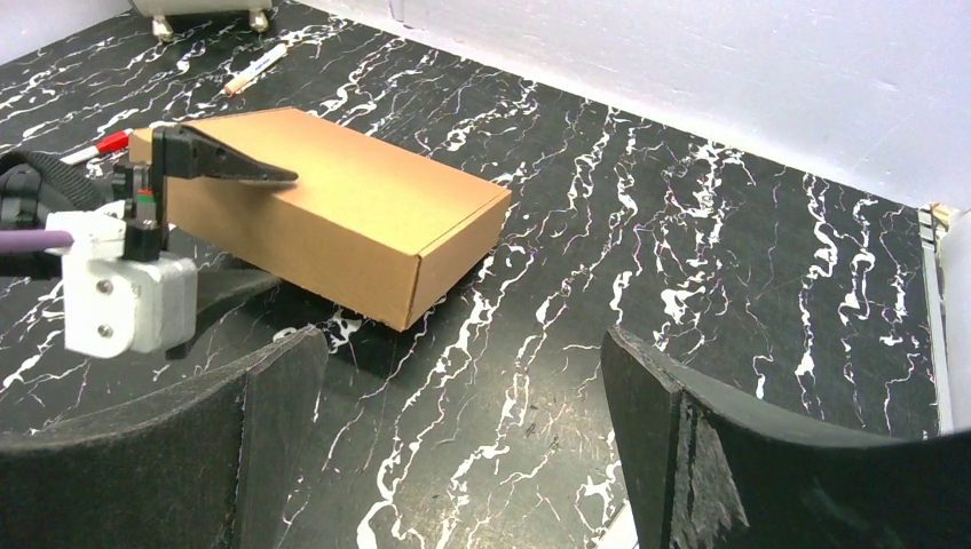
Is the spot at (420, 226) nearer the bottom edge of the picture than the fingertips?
no
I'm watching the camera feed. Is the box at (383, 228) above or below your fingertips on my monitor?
above
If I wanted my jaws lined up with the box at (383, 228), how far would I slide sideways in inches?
left: 2.5in
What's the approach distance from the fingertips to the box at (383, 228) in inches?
about 6.7in
